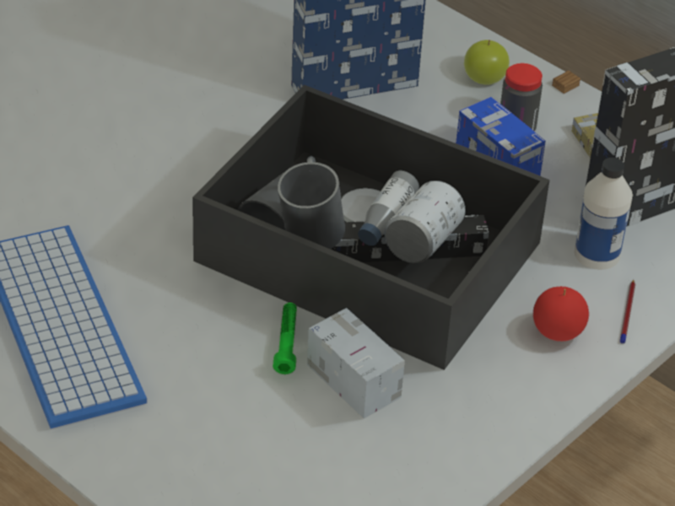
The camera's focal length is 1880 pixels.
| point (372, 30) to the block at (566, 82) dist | 1.1 feet |
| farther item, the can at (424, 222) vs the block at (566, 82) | the block |
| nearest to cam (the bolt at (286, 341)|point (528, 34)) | the bolt at (286, 341) |
